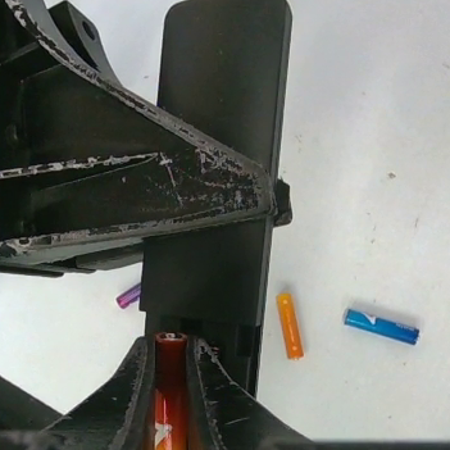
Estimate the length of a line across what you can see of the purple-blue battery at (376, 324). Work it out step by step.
Real size: about 4.3 cm
Endpoints: (346, 316), (418, 337)
Size in pixels = sqrt((418 - 346)^2 + (337 - 316)^2) = 75 px
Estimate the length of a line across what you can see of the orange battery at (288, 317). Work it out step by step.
Real size: about 4.2 cm
Endpoints: (284, 294), (295, 357)
Size in pixels = sqrt((295 - 284)^2 + (357 - 294)^2) = 64 px
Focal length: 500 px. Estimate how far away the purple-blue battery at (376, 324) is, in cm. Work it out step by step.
Distance from the camera = focal length * real size / size in pixels = 500 * 4.3 / 75 = 28.7 cm
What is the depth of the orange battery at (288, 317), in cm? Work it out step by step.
Distance from the camera = focal length * real size / size in pixels = 500 * 4.2 / 64 = 32.8 cm
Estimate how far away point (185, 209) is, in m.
0.136
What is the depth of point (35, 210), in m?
0.154
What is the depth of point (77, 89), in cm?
15.0
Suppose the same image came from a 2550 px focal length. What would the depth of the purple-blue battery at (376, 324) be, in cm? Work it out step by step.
Distance from the camera = focal length * real size / size in pixels = 2550 * 4.3 / 75 = 146.2 cm
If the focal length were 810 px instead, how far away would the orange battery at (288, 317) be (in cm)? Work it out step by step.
Distance from the camera = focal length * real size / size in pixels = 810 * 4.2 / 64 = 53.2 cm
